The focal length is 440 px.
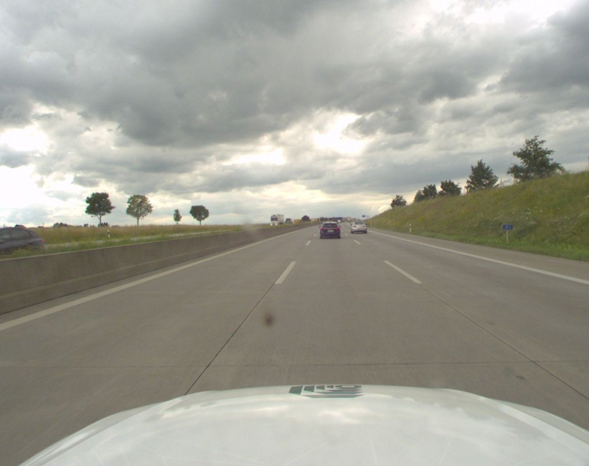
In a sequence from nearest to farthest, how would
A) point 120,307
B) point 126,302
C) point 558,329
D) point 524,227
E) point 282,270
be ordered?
point 558,329 < point 120,307 < point 126,302 < point 282,270 < point 524,227

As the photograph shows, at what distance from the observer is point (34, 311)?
8147mm

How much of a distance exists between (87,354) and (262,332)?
212cm

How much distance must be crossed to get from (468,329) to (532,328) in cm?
90

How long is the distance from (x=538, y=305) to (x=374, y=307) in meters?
2.78

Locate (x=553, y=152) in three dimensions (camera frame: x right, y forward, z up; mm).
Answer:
(32321, 53006, 9789)

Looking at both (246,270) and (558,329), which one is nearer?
(558,329)

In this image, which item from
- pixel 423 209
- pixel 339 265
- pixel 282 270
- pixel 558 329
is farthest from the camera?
pixel 423 209

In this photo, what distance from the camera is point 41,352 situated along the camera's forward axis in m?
5.48

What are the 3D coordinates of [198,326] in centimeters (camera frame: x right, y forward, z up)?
(-138, 662, -134)

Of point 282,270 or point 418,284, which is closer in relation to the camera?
point 418,284

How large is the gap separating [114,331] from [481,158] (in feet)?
263

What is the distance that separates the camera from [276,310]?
7572 millimetres

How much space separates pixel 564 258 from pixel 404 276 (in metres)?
7.96

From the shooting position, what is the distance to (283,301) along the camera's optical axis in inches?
335

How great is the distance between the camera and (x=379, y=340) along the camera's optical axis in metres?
5.58

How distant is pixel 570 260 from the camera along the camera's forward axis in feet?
48.8

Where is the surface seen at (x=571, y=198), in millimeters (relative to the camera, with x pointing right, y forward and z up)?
(19325, 29632, 2333)

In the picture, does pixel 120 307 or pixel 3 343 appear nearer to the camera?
pixel 3 343

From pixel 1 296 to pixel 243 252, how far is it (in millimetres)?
14677

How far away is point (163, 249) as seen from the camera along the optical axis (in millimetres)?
16108

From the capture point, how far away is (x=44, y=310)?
8.23 meters

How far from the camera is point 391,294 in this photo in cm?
894
